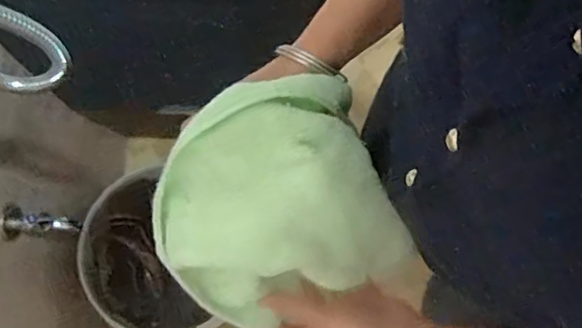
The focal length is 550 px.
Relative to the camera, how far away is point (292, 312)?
1.458 feet

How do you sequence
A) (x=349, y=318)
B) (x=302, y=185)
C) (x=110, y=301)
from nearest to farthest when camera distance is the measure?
(x=302, y=185)
(x=349, y=318)
(x=110, y=301)

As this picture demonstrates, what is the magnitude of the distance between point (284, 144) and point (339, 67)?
0.306 feet

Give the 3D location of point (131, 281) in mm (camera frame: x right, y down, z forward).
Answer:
(-267, 196, 908)

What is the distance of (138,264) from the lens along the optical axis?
3.009 feet

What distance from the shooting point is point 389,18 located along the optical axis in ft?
1.386

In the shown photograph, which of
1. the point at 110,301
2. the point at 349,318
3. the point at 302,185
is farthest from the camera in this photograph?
the point at 110,301

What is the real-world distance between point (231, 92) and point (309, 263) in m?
0.130

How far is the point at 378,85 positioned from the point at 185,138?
5.86 inches

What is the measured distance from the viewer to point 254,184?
372 mm

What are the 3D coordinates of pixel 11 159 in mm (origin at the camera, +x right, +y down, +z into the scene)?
(-432, -7, 842)

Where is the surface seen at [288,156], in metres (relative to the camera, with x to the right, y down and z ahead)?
(-0.002, -0.005, 0.372)

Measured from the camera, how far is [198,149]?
1.233 ft

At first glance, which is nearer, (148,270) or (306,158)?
(306,158)

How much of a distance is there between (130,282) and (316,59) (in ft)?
2.047

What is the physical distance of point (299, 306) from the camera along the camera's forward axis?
1.458 feet

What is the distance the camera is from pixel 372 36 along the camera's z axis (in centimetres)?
42.4

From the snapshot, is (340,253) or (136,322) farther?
(136,322)

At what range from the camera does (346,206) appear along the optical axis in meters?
0.380

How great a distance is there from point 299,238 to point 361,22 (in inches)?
6.97

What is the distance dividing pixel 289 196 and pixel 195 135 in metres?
0.076

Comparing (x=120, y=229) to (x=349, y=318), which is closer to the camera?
(x=349, y=318)

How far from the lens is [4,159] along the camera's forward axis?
0.824m
